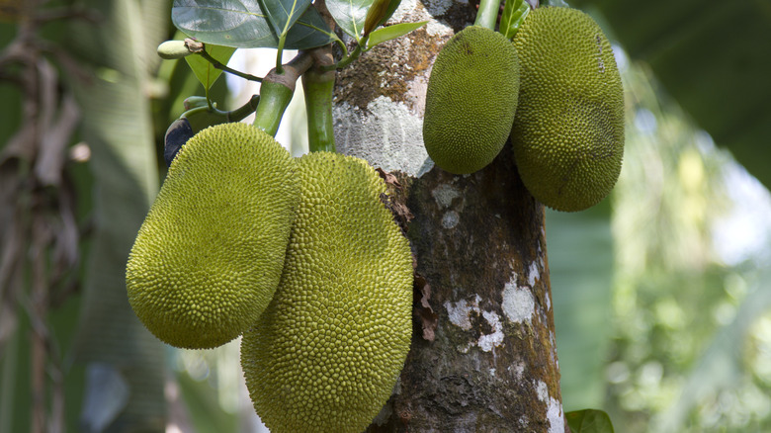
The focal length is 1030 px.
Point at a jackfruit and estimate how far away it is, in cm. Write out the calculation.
Pixel: (214, 238)
Edge pixels: (173, 345), (258, 129)
Size in pixels = √((258 − 173)² + (345 − 129)²) = 232 px
True size ≈ 27.8 cm
Depth = focal length × true size / size in pixels = 1030 × 27.8 / 232 = 123.4 cm
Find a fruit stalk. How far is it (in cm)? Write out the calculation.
Pixel: (319, 101)
Edge pixels: (319, 47), (320, 150)
Size in pixels = √((320 − 319)² + (150 − 47)²) = 103 px
True size ≈ 14.7 cm
Depth = focal length × true size / size in pixels = 1030 × 14.7 / 103 = 147.0 cm
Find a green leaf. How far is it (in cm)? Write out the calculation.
Pixel: (391, 33)
Edge pixels: (367, 42), (427, 21)
Size in pixels = √((427 − 367)² + (42 − 21)²) = 64 px
True size ≈ 8.7 cm
Depth = focal length × true size / size in pixels = 1030 × 8.7 / 64 = 140.0 cm
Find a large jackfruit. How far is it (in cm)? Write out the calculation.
Pixel: (334, 306)
Edge pixels: (312, 431), (360, 160)
Size in pixels = √((360 − 312)² + (431 − 160)²) = 275 px
True size ≈ 34.0 cm
Depth = focal length × true size / size in pixels = 1030 × 34.0 / 275 = 127.3 cm
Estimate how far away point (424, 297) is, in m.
1.382
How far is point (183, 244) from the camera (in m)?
1.217
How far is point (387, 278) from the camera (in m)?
1.307
